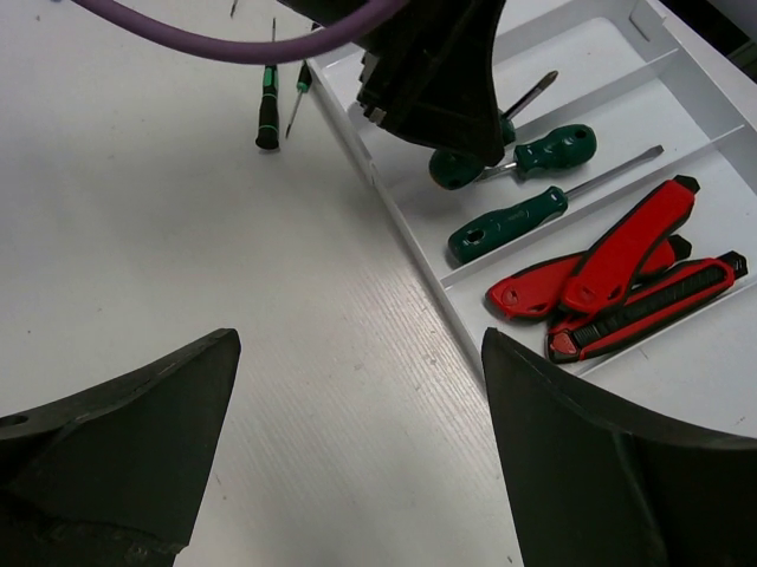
**Question:** If the picture were mirrored horizontally, on which side of the slim screwdriver near [266, 141] would the green-handled screwdriver near [498, 227] show up, right or left?
[a] right
[b] left
**Answer:** b

**Question:** From the camera's view, to catch the green-handled screwdriver near [498, 227] before it topples sideways into the slim screwdriver near [266, 141], put the support on its right or left side?
[a] right
[b] left
**Answer:** b

